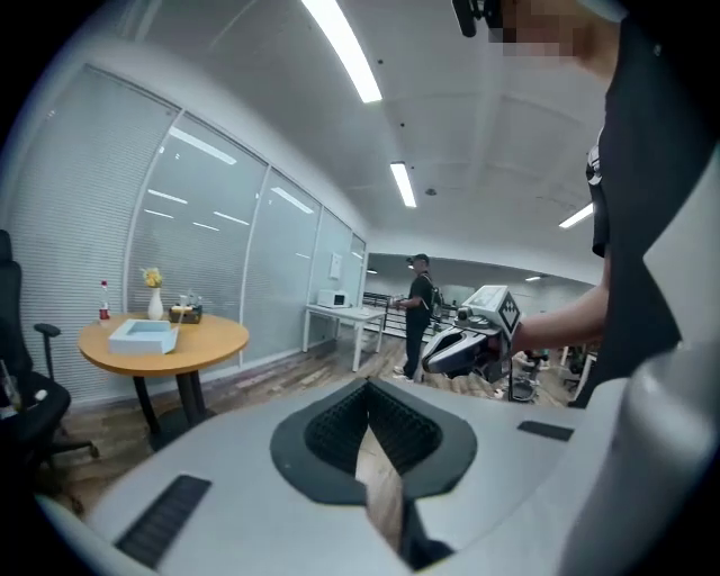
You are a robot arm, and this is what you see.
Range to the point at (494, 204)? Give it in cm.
320.9 centimeters
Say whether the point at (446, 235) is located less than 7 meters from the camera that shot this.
yes
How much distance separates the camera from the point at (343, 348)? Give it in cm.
299.9 centimeters
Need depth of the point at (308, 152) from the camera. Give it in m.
2.179 meters
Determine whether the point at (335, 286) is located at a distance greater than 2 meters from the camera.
yes
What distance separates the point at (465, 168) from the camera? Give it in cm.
256.4 centimeters
